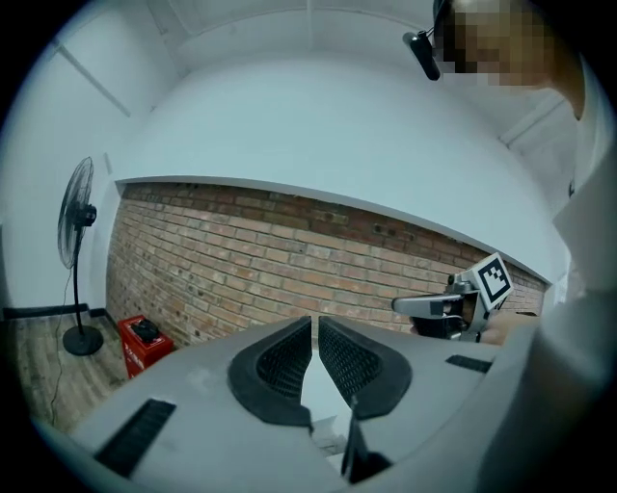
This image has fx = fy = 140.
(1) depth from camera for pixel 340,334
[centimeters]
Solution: It's roughly 8.1 cm from the lens.
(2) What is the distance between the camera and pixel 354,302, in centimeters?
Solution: Its depth is about 62.1 cm.
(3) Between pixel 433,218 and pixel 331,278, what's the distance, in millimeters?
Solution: Somewhere around 538 mm.
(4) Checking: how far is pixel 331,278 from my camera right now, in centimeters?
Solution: It's roughly 63.9 cm from the lens.
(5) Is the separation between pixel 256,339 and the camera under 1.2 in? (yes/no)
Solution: no
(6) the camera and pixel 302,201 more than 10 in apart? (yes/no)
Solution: yes
